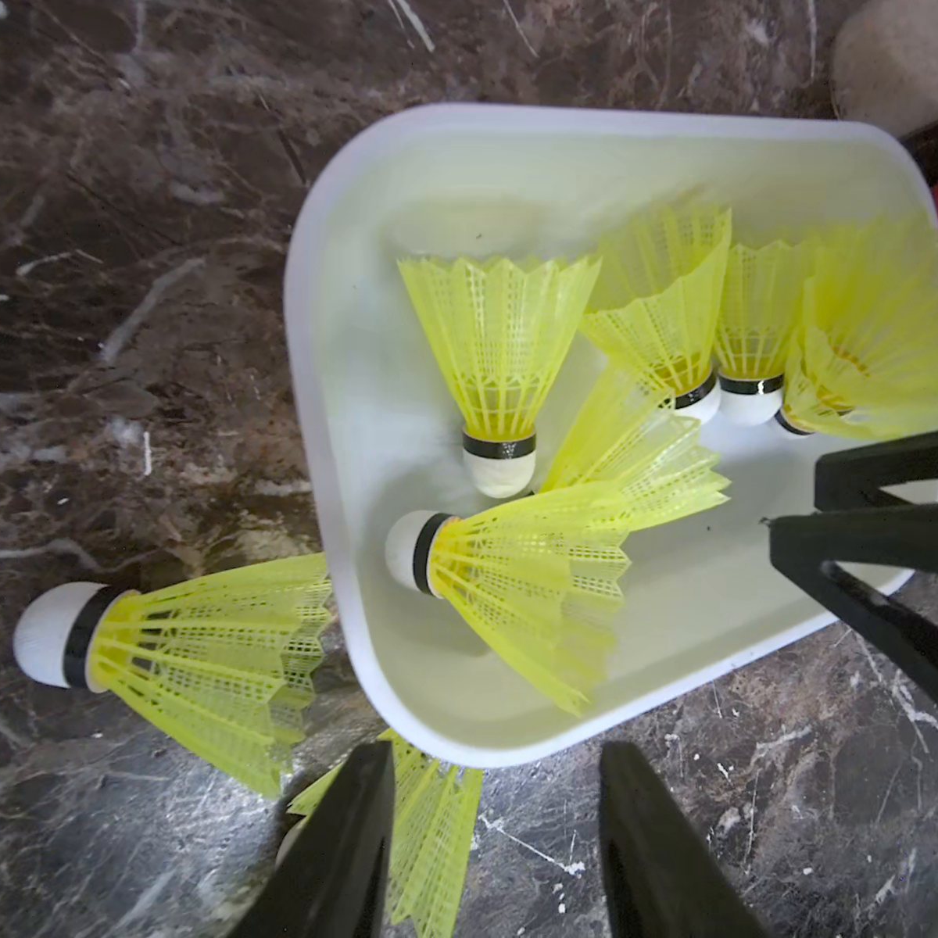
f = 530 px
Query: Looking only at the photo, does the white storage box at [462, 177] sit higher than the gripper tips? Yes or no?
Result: yes
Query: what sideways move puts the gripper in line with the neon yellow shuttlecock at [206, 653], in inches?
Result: 2.9 inches left
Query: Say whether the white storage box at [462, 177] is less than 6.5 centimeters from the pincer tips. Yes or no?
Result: no
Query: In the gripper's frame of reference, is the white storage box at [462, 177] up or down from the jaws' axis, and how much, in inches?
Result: 3.5 inches up
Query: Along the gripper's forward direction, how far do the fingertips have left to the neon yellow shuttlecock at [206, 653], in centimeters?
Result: around 3.7 centimeters
